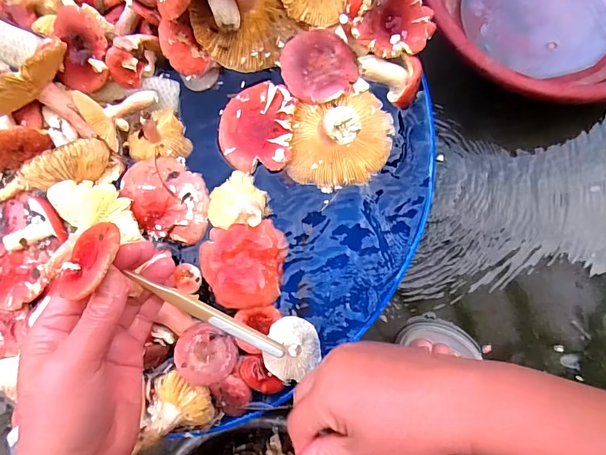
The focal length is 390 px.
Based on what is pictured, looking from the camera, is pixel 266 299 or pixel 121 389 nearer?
pixel 121 389

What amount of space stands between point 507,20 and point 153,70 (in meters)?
0.499

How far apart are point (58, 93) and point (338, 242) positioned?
0.327m

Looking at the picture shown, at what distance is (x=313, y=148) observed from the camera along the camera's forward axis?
38.3cm

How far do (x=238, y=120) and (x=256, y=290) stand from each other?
0.170 m

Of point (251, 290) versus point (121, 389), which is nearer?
point (121, 389)

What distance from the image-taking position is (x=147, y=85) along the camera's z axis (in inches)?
16.32

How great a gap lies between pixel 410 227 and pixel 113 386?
0.906ft

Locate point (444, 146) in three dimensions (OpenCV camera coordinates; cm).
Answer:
(20.4, -11.8, 57.3)

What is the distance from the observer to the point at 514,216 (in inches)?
21.74

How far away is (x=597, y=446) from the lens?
0.213 metres

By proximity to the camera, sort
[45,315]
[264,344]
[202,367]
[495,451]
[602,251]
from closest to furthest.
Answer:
1. [495,451]
2. [45,315]
3. [264,344]
4. [202,367]
5. [602,251]

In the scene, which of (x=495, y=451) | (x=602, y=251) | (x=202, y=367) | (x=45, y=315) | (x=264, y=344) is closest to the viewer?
(x=495, y=451)

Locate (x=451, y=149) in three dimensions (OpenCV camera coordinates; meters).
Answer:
(0.214, -0.112, 0.571)

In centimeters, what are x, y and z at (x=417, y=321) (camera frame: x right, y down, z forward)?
(16.1, 13.1, 55.7)

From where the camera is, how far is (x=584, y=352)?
0.529 m

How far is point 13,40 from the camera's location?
0.425 m

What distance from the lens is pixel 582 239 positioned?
0.540 meters

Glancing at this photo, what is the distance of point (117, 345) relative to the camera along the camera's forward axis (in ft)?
0.962

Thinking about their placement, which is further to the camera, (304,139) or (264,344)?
(304,139)

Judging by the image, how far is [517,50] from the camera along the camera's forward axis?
0.563m

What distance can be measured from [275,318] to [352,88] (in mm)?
237

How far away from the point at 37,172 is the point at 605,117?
0.684 meters
